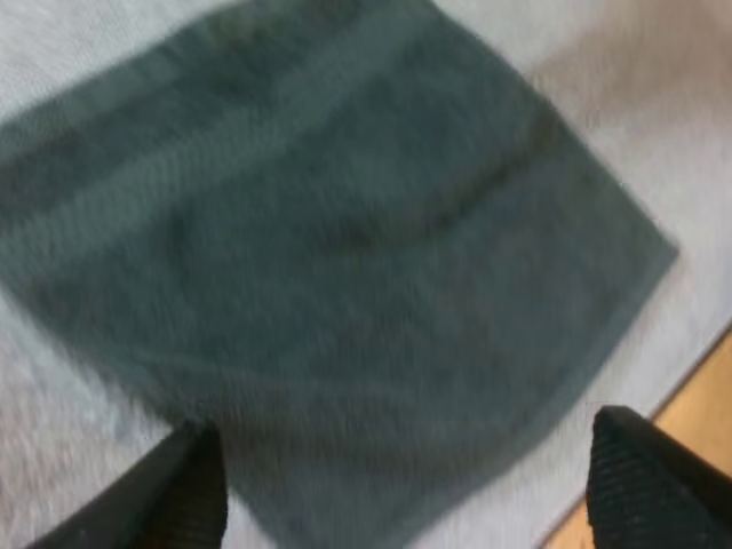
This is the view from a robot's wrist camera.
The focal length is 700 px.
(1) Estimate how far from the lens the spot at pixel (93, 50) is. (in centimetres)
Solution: approximately 32.2cm
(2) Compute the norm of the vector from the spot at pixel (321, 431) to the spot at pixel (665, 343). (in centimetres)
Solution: approximately 21.4cm
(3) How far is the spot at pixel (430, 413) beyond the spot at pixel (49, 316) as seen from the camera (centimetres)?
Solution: approximately 5.4cm
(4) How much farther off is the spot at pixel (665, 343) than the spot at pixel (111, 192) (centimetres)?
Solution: approximately 9.8cm
